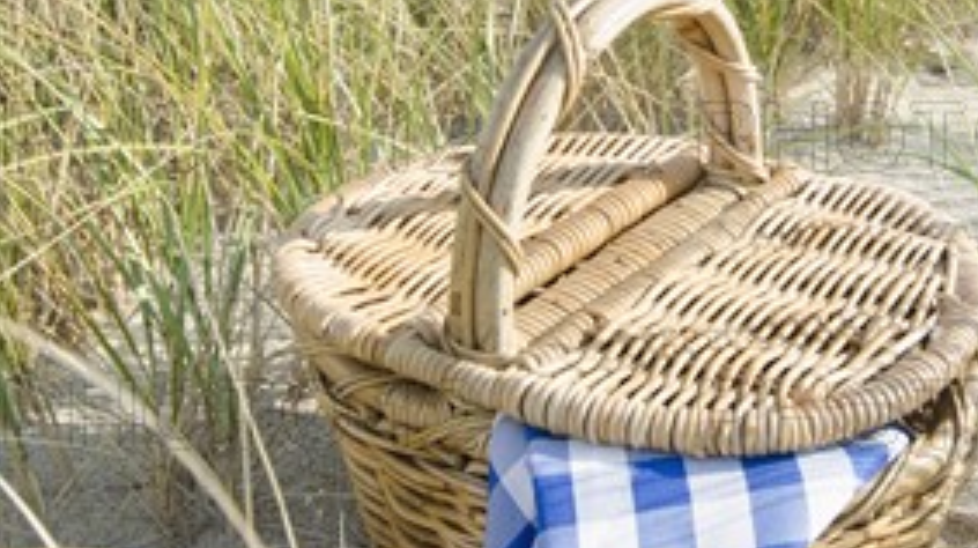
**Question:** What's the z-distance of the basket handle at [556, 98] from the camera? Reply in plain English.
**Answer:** Depth: 1.29 meters.

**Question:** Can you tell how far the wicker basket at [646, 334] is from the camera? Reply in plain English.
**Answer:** The camera is 1.35 meters from the wicker basket at [646, 334].

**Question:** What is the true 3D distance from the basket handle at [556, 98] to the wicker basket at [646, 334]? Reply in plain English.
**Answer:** Close to 0.15 meters.

